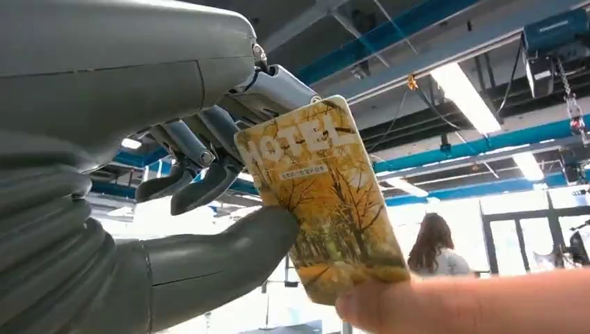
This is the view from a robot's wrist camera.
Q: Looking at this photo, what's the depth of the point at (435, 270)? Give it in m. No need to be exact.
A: 1.7 m
